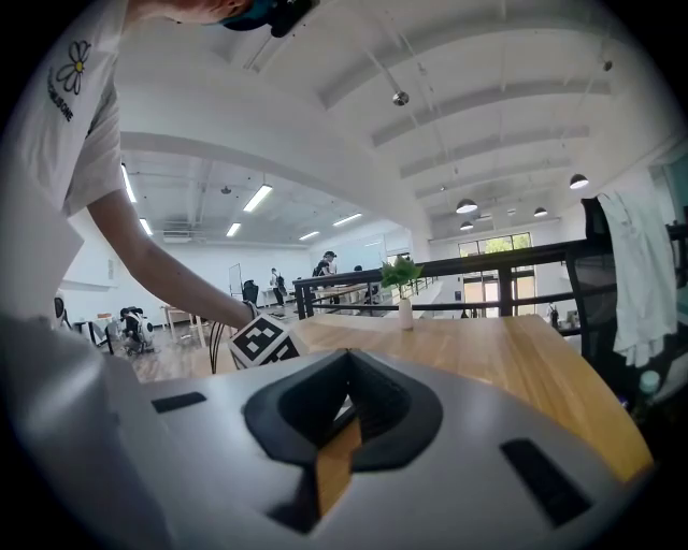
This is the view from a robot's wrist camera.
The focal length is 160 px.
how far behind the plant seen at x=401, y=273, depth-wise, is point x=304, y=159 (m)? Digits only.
1.00
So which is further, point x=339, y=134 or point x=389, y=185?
point x=389, y=185
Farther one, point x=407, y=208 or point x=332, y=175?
point x=407, y=208
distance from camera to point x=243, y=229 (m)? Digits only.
4.83
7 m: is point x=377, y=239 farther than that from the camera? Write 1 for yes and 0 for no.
0
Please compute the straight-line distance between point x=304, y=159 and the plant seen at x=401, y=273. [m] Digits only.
1.74
